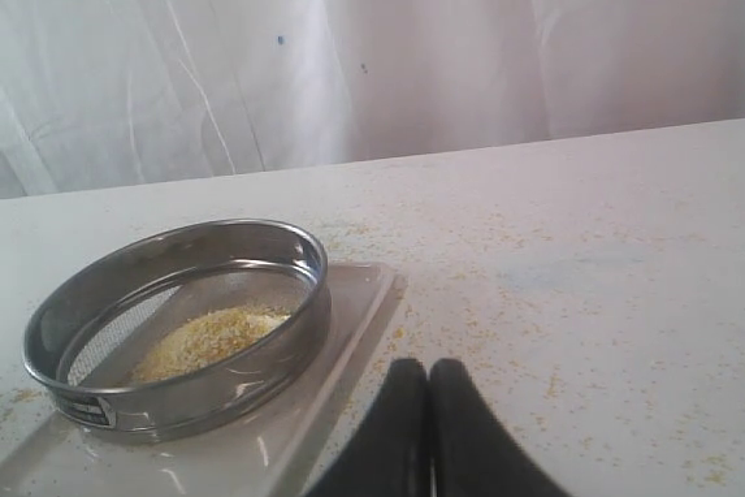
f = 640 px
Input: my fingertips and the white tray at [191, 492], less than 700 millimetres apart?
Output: yes
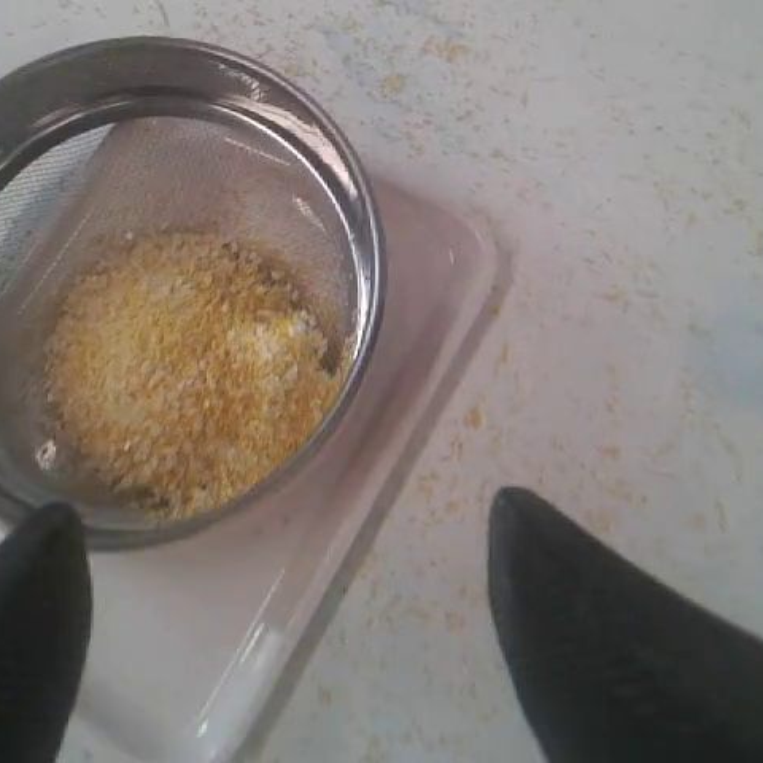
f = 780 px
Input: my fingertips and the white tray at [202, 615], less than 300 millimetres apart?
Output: yes
